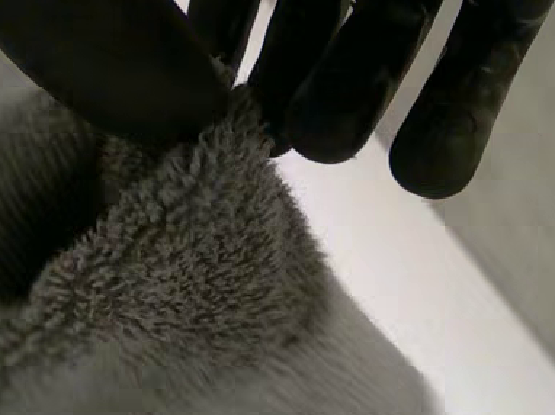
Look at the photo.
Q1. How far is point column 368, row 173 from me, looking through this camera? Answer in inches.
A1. About 23.6 inches.

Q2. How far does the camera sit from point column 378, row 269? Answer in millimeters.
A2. About 482 millimeters.

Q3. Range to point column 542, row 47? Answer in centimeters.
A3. About 58.9 centimeters.

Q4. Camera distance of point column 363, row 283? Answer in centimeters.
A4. About 45.0 centimeters.

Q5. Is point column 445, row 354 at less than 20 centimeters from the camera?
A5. Nope.

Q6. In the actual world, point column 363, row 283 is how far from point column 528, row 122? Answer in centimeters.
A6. About 28.9 centimeters.

